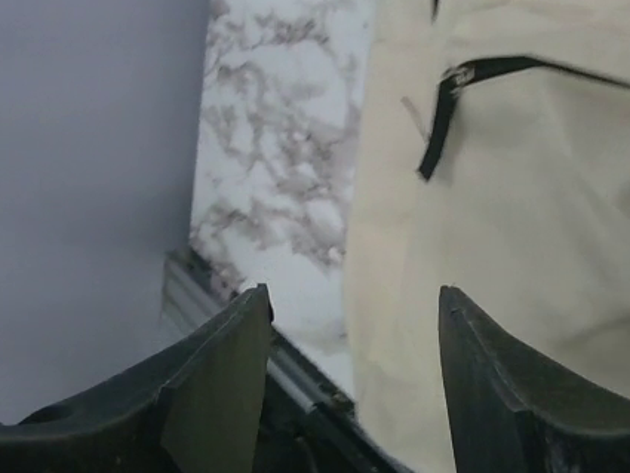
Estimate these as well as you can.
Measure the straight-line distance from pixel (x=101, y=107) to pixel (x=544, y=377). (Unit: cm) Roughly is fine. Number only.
53
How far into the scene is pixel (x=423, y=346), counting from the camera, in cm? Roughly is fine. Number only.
29
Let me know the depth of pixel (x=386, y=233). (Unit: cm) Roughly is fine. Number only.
30
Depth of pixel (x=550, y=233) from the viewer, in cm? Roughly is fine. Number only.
21
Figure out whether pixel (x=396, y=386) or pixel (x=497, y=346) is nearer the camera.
pixel (x=497, y=346)
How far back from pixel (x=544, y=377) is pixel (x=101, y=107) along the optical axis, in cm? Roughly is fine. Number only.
46
